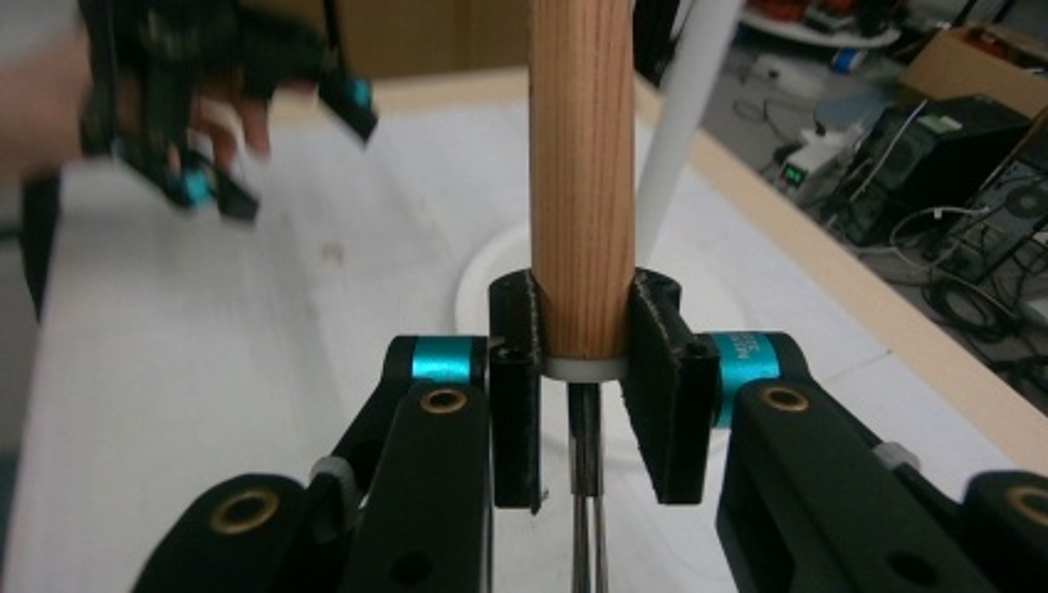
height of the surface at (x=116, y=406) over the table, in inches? Around 0.0 inches.
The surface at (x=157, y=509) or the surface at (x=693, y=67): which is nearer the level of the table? The surface at (x=157, y=509).
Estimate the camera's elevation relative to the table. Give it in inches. Around 10.6 inches.
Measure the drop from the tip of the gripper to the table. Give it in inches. Around 7.2 inches.
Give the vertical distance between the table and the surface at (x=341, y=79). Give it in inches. Around 4.6 inches.
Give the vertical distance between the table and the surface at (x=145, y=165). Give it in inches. Around 4.8 inches.
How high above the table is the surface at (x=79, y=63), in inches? Around 5.5 inches.
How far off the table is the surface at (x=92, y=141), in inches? Around 5.2 inches.
